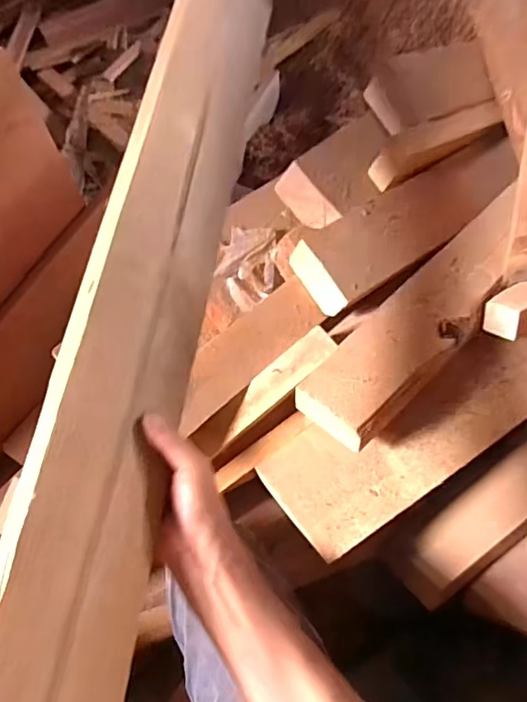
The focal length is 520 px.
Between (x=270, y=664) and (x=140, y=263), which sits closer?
(x=270, y=664)

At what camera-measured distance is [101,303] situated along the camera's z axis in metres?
0.449

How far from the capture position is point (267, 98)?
4.513ft

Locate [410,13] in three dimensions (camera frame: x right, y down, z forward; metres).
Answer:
(0.303, -0.713, 1.455)

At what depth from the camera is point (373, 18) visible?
4.886 feet

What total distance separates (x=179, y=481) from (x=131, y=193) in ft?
0.896

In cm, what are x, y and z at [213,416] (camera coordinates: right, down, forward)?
(-7.8, 10.3, 72.3)

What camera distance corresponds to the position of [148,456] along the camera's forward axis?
0.417 meters

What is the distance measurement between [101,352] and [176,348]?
0.077 m

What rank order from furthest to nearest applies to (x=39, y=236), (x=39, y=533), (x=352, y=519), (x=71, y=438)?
(x=39, y=236) > (x=352, y=519) > (x=71, y=438) > (x=39, y=533)

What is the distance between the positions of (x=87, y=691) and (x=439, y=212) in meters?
0.904

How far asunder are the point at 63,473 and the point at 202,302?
0.227 metres

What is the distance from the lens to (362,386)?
0.708 metres

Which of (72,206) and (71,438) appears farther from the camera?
(72,206)

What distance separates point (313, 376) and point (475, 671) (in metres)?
0.538

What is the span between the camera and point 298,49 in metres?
1.380

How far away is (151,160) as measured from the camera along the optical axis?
0.547 meters

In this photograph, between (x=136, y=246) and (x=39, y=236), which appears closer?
(x=136, y=246)

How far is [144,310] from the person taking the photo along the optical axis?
47.6 centimetres

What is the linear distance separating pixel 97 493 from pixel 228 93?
49.7 centimetres

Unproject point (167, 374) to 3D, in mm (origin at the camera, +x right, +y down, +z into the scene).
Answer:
(-92, 29, 468)

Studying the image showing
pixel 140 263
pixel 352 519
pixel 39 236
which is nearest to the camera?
pixel 140 263

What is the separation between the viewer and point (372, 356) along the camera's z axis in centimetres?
72.9
